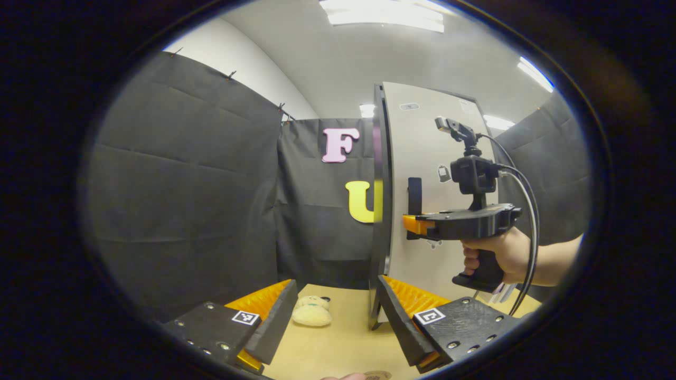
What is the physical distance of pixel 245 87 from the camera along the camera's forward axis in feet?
2.748

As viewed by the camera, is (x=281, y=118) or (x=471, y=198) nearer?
(x=471, y=198)

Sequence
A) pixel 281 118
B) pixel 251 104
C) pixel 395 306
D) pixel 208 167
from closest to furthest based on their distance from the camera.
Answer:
1. pixel 395 306
2. pixel 208 167
3. pixel 251 104
4. pixel 281 118

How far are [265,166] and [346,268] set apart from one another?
3.262 ft

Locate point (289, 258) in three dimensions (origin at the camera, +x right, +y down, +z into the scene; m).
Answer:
(-0.345, 0.540, 1.106)

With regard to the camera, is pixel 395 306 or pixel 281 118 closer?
pixel 395 306

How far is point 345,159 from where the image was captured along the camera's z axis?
1244mm

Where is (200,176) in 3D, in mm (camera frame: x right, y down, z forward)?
(-648, -88, 606)

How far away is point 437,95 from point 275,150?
114.6cm

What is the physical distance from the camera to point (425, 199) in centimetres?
42.0

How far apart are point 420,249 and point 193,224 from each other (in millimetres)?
896

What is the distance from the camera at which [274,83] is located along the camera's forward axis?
1619mm

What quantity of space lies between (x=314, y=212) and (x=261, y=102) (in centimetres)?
105.2

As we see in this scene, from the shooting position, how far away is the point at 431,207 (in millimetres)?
416

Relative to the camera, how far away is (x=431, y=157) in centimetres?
42.7

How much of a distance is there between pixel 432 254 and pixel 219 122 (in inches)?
45.92

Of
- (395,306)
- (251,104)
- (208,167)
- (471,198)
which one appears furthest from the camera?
(251,104)

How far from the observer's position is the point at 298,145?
50.62 inches

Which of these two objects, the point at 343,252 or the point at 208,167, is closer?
the point at 208,167

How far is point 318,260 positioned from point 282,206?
50.7 centimetres

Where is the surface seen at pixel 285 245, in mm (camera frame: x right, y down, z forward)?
(-363, 421, 1104)

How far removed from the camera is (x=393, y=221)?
42.7cm

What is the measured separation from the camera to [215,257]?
24.60 inches
